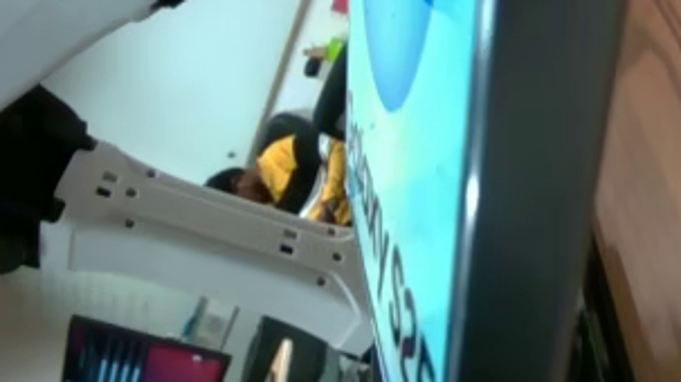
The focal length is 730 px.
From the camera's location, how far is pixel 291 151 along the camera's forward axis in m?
2.714

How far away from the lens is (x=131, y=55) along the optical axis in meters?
2.810

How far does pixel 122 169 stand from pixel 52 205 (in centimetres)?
4.2

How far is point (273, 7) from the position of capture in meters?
2.685

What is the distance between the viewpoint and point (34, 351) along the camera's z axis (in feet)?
12.293

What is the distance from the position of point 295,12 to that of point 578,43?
107.75 inches

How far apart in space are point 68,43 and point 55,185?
0.133m

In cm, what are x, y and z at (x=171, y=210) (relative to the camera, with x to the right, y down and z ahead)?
(-9.6, 1.0, 42.7)

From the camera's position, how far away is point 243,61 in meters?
2.793

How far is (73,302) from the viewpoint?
11.893 feet

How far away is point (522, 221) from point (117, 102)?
3.018 metres

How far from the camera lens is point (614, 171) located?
1.782ft

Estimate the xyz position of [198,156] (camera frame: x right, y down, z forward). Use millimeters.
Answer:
(-566, -144, 2996)

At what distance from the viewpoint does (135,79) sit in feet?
9.372

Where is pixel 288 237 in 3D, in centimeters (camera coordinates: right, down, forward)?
(-3.0, 2.7, 44.2)

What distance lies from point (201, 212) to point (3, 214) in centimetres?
10.3

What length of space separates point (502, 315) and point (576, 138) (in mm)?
12

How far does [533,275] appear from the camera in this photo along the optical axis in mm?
41
